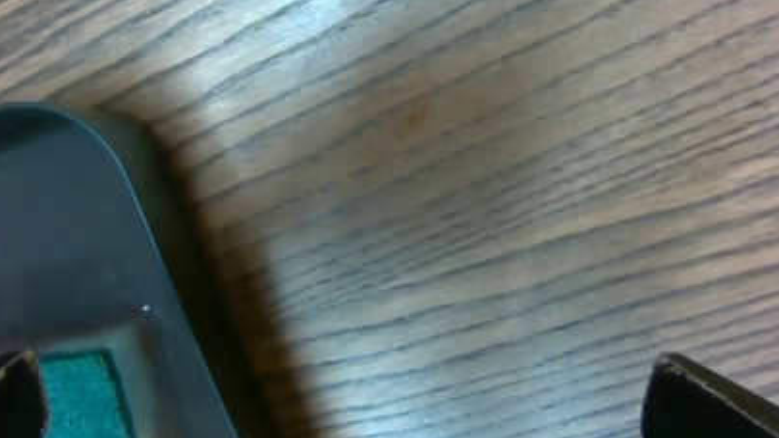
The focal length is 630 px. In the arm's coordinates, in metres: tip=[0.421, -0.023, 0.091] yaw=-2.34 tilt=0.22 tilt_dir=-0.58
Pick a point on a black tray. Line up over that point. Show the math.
Black tray: pixel (2, 234)
Going straight down, the gripper lands at: (356, 204)
Gap right in the image ≈ -0.112 m
Gap up in the image ≈ -0.012 m
Image right, in the arm's axes = (cos(yaw), sin(yaw)) = (cos(-2.34), sin(-2.34)) = (-0.696, -0.718)
Image up, in the arm's axes = (-sin(yaw), cos(yaw)) = (0.718, -0.696)
Move = gap right * image right + gap up * image up = -0.112 * (-0.696, -0.718) + (-0.012) * (0.718, -0.696) = (0.069, 0.089) m
Goal = tip + move = (0.421, -0.023) + (0.069, 0.089) = (0.490, 0.066) m
Distance to move = sqrt(0.069^2 + 0.089^2) = 0.113 m
Lined up already (within 0.02 m)? 0.113 >= 0.02, so no
